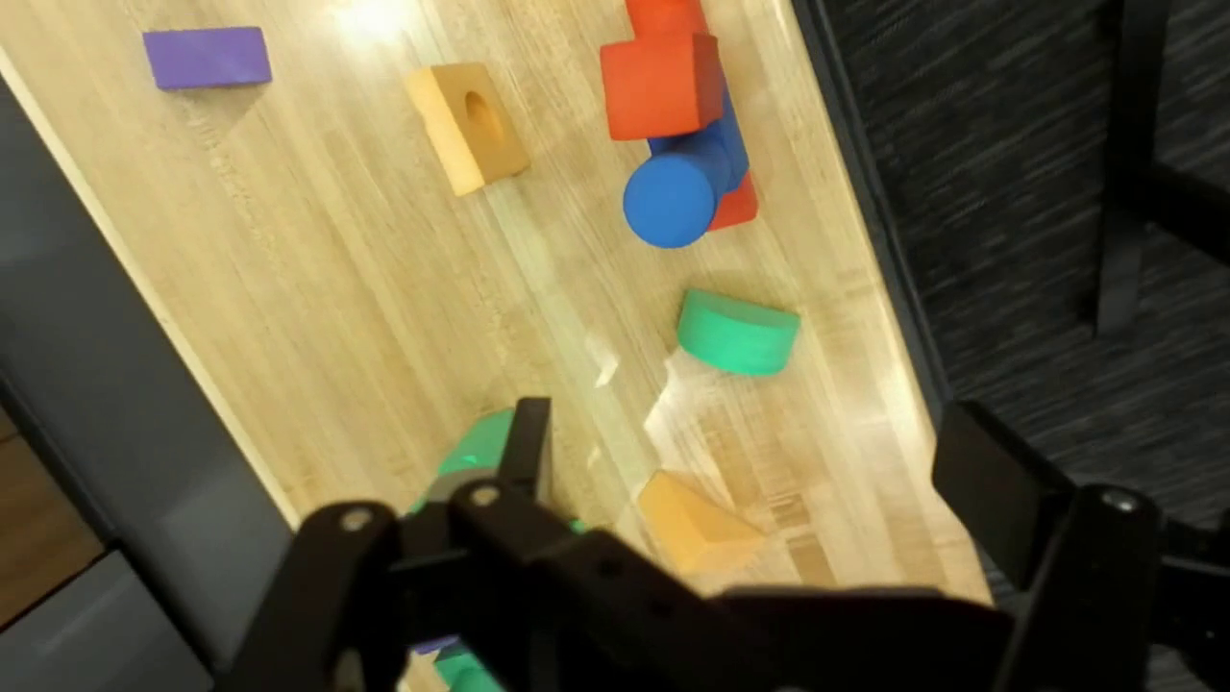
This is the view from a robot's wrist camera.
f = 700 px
How far off is the green half-round block located at [736, 334] from whoever took this picture? In meters, please. Return JSON. Answer: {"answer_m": 0.466}
Judging by the image, how wide do you think the green half-round block located at [736, 334] is? In meters, please. Return JSON. Answer: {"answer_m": 0.049}
Could you estimate how far the red block located at [736, 214] is from the camera? In meters, please. Return JSON. Answer: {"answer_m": 0.441}
